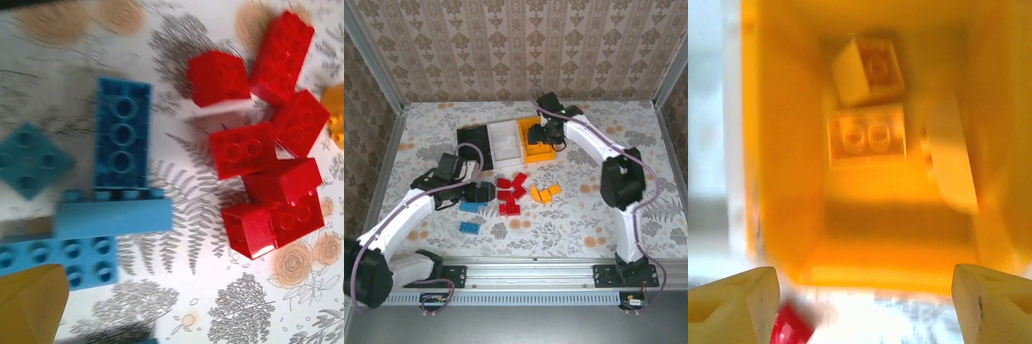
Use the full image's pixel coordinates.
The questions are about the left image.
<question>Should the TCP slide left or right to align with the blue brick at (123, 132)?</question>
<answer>Going by the photo, left.</answer>
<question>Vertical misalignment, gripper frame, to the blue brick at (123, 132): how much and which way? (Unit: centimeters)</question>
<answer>It's 2.1 cm up.</answer>
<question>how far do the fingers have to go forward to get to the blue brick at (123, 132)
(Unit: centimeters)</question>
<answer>9.0 cm forward.</answer>
